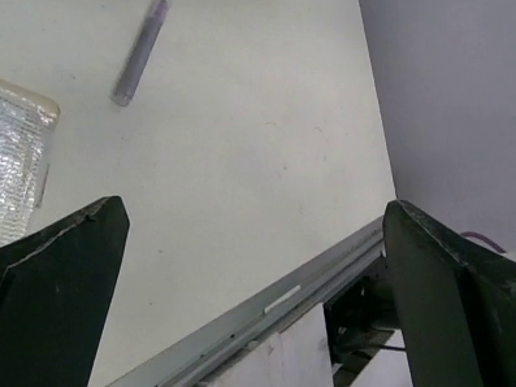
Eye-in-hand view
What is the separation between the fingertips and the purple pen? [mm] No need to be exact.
254 mm.
